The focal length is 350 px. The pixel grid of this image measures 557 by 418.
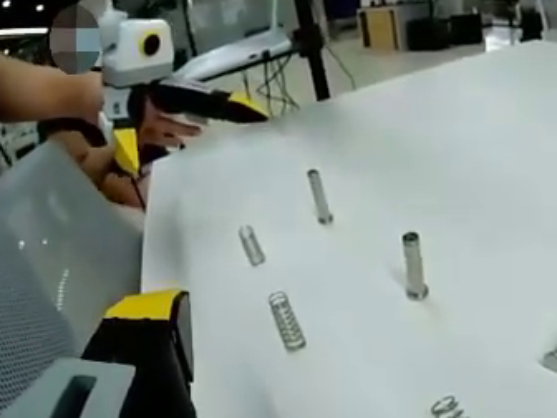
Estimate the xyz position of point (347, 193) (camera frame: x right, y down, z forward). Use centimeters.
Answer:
(8.1, -1.8, 40.8)

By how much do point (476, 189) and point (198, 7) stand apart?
6.108 m

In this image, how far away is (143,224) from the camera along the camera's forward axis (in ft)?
1.587

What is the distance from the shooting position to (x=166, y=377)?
0.106 meters

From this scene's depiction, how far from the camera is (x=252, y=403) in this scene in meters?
0.216

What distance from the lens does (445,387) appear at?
0.180 meters

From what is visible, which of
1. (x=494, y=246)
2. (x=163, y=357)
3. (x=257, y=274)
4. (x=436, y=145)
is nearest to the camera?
(x=163, y=357)

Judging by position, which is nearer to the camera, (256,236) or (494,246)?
(494,246)

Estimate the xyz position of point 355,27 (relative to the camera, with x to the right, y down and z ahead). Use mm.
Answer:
(1231, -3137, 5396)

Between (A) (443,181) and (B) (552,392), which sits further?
(A) (443,181)

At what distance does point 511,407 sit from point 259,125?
68.1 cm

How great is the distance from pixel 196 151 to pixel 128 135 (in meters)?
0.363

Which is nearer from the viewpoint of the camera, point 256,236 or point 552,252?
point 552,252

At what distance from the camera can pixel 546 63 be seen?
63.1 cm

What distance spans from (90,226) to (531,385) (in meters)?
0.445

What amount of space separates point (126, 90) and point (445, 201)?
14.14 inches

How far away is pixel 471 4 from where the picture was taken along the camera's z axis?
4229 mm

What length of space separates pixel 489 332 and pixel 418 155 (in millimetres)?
292

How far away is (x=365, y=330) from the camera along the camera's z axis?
240 millimetres

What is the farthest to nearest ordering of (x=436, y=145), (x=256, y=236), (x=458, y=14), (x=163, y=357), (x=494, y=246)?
(x=458, y=14) > (x=436, y=145) > (x=256, y=236) > (x=494, y=246) > (x=163, y=357)

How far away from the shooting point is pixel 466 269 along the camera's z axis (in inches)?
9.87

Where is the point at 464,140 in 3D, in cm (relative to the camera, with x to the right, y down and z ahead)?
(25.8, -9.2, 43.1)

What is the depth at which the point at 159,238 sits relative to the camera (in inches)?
17.34
